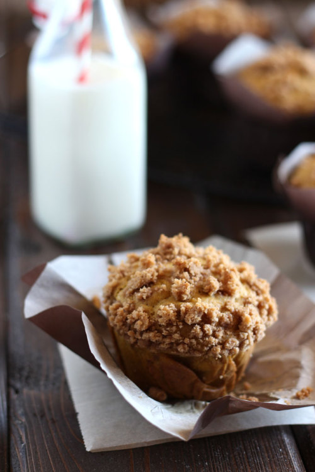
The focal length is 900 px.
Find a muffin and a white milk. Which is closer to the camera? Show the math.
Muffin: pixel (186, 318), depth ~ 37.8 cm
White milk: pixel (87, 148), depth ~ 51.7 cm
Comparison: 37.8 < 51.7
Closer: muffin
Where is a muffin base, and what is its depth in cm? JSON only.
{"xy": [181, 371], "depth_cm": 39.0}
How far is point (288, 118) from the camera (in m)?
0.572
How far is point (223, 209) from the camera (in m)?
0.609
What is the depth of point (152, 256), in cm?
40.2
